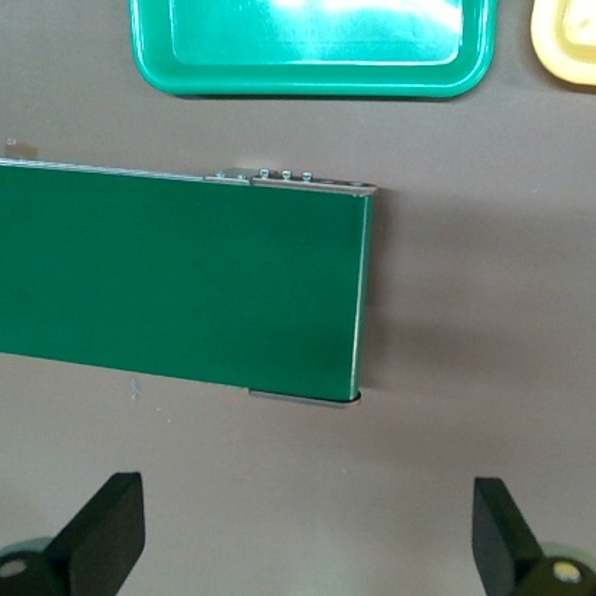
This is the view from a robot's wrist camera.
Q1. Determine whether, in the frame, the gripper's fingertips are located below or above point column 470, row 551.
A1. above

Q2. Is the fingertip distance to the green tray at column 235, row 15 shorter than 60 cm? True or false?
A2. true

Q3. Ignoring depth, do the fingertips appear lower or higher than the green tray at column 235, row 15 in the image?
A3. lower

